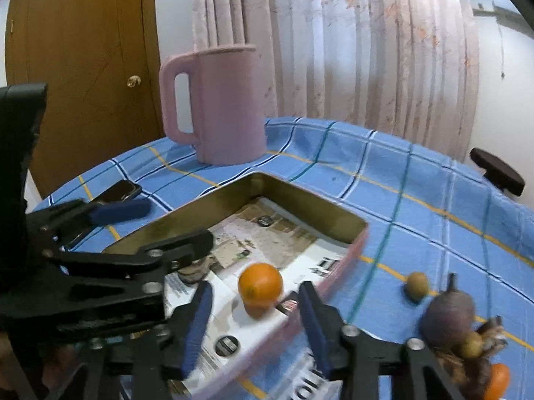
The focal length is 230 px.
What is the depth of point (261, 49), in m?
0.754
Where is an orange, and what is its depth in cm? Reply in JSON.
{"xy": [261, 286], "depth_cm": 15.0}
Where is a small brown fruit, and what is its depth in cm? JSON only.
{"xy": [416, 286], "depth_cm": 15.8}
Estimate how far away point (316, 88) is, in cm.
94.6
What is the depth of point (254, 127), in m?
0.376
